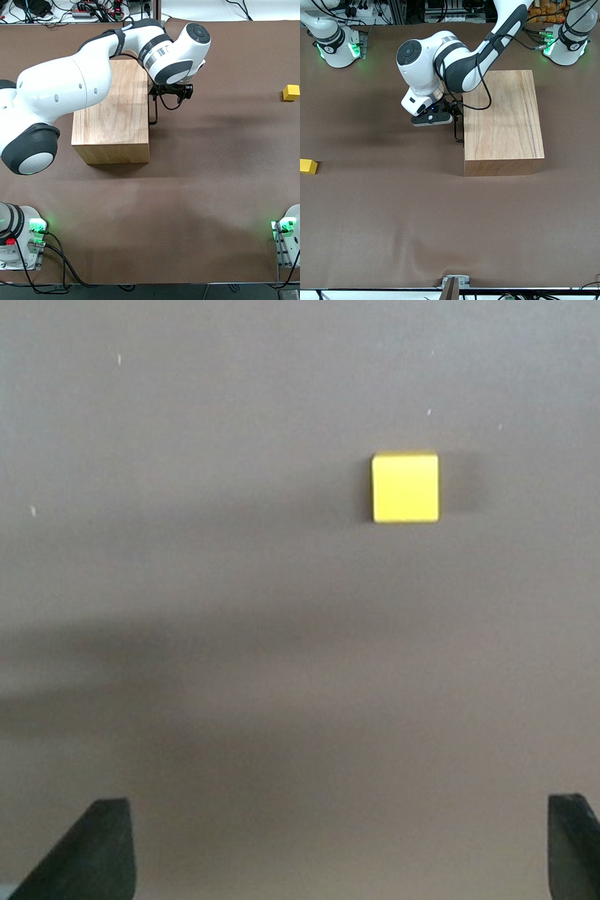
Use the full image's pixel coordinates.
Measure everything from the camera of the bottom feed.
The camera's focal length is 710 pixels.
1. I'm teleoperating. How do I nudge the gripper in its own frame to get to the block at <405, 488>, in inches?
Right: 1.1 in, up: 2.5 in and forward: 15.1 in
